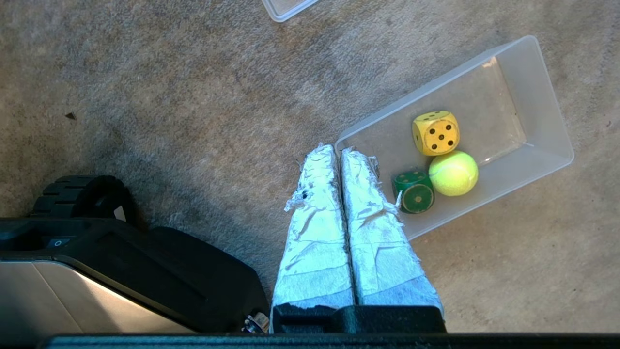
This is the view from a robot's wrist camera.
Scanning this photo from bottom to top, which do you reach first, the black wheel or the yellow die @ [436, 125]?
the black wheel
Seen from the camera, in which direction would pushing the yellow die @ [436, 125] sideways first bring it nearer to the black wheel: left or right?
left
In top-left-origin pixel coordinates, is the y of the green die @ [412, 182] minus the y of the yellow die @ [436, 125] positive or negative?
positive
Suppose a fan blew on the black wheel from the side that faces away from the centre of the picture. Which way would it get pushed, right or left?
right
